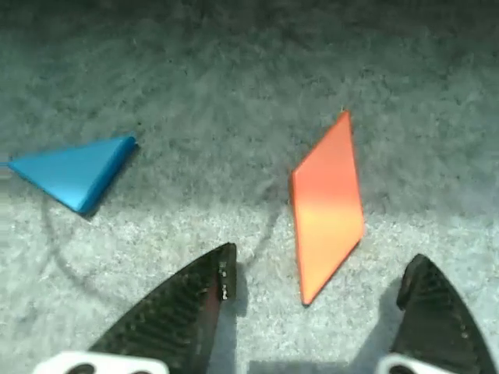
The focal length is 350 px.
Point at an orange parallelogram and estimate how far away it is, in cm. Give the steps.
Position in the image: (328, 206)
Edges: (293, 211), (361, 204)
Apparent span = √((361 - 293)² + (211 - 204)²) = 68 px
Physical span ≈ 2.6 cm
Distance = focal length · physical span / apparent span = 350 · 2.6 / 68 = 13.4 cm
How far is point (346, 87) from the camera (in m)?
0.15
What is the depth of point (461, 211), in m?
0.14
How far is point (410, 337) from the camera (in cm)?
8.3
